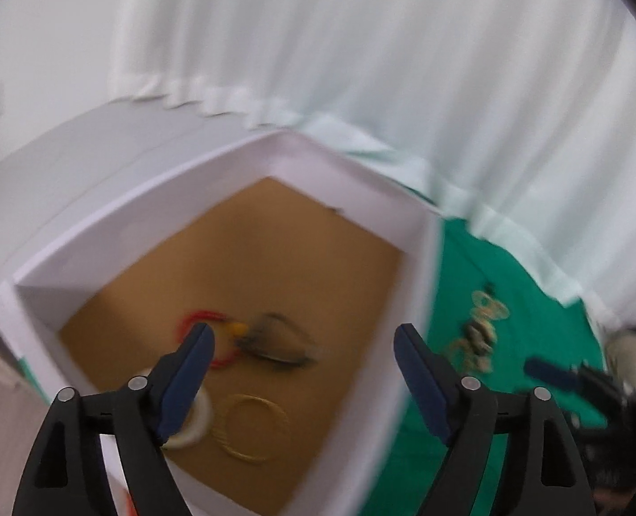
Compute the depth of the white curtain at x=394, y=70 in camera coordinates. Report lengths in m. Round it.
0.49m.
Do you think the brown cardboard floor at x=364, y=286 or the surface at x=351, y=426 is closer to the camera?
The surface at x=351, y=426 is closer to the camera.
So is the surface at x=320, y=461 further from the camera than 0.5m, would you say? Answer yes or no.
No.
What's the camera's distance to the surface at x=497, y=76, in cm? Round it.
About 40cm from the camera.
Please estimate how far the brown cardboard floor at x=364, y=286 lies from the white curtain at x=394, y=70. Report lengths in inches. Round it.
About 19in apart.
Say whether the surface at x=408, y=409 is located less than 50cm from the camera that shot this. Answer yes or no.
Yes.
